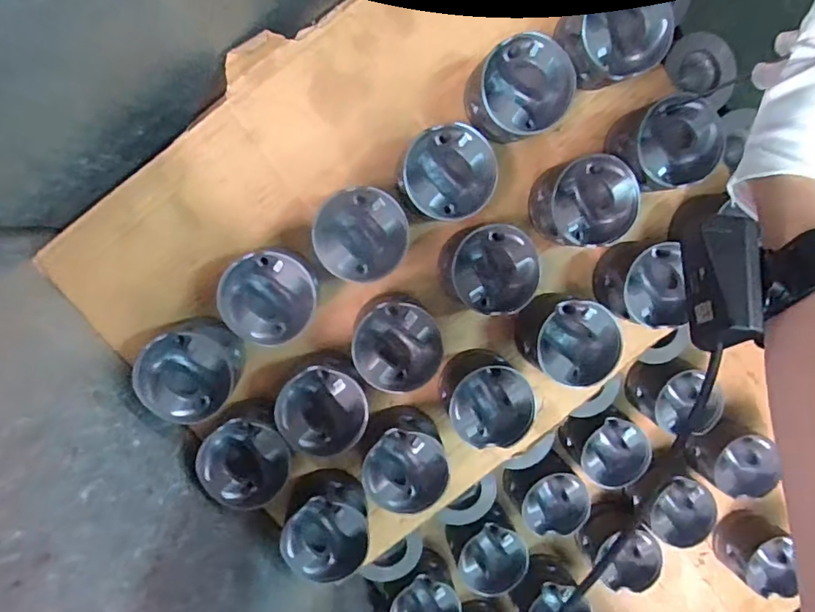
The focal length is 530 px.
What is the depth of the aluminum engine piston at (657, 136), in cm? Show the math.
Endpoints: (604, 142), (724, 141)
Real span ≈ 12.2 cm
Apparent span = sqrt((724 - 604)^2 + (142 - 141)^2) = 120 px
Distance from the camera = focal length * real span / apparent span = 530 * 12.2 / 120 = 53.9 cm
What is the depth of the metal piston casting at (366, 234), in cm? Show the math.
Endpoints: (311, 234), (409, 234)
Real span ≈ 9.7 cm
Apparent span = 409 - 311 = 98 px
Distance from the camera = focal length * real span / apparent span = 530 * 9.7 / 98 = 52.5 cm
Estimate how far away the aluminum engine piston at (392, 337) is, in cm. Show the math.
Endpoints: (397, 293), (397, 393)
Real span ≈ 10.4 cm
Apparent span = 393 - 293 = 100 px
Distance from the camera = focal length * real span / apparent span = 530 * 10.4 / 100 = 55.1 cm
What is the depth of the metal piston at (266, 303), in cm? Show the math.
Endpoints: (215, 297), (317, 297)
Real span ≈ 10.0 cm
Apparent span = 317 - 215 = 102 px
Distance from the camera = focal length * real span / apparent span = 530 * 10.0 / 102 = 52.0 cm
